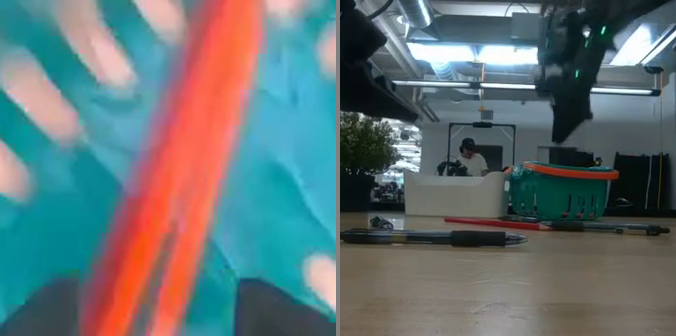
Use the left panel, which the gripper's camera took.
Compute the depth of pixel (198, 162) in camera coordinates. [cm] 24.3 centimetres
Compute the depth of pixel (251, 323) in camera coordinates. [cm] 9.8 centimetres
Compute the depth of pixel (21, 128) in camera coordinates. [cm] 23.8 centimetres
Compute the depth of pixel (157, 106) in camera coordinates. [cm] 24.4 centimetres
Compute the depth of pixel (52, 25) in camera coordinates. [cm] 23.5 centimetres
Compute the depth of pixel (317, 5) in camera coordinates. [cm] 24.8 centimetres
